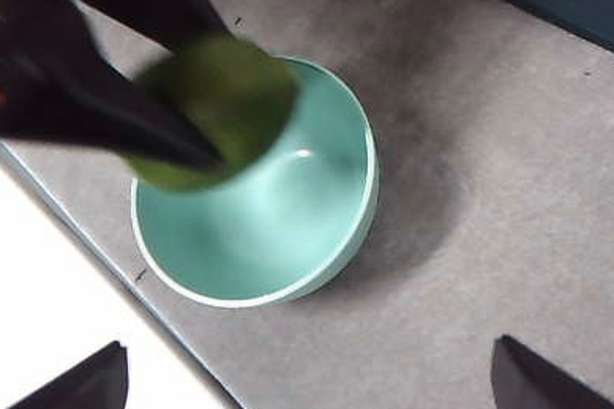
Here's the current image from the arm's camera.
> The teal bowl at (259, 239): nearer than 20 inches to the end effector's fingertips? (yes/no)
yes
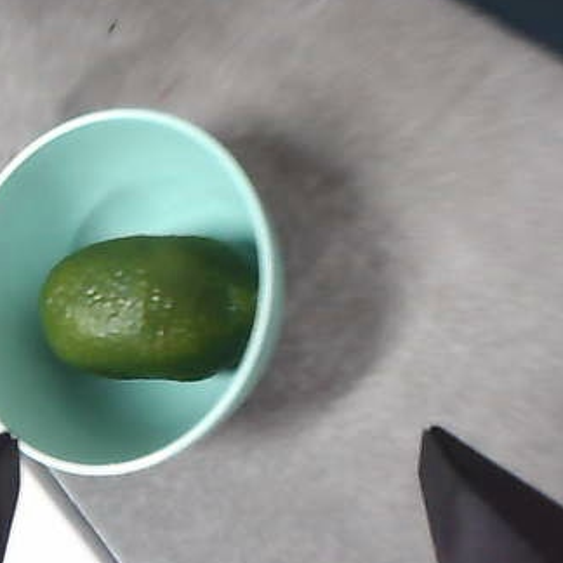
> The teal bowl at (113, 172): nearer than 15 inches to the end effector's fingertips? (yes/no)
yes
